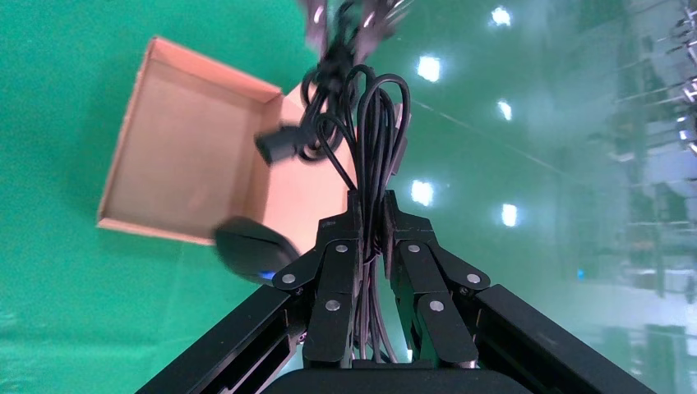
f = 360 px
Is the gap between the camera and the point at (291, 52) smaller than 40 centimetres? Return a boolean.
False
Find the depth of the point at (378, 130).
I'd estimate 14.8 centimetres.
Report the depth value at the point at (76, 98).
41.7 centimetres, roughly.
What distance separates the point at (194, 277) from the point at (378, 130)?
Just about 40.5 centimetres.
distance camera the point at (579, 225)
118.6 centimetres.
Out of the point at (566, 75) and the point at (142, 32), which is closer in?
The nearer one is the point at (142, 32).
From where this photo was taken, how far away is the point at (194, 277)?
Close to 46.6 centimetres.
